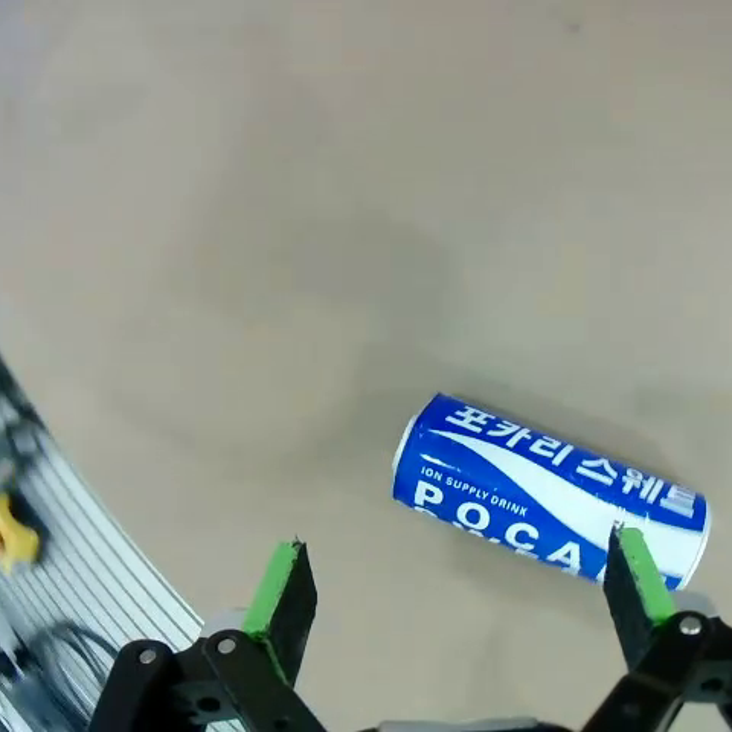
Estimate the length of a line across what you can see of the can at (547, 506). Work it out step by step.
Real size ≈ 5.0 cm
Endpoints: (528, 556), (572, 444)
Size in pixels = √((572 - 528)² + (556 - 444)²) = 120 px
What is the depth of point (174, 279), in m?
0.310
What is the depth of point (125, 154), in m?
0.319
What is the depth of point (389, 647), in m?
0.287
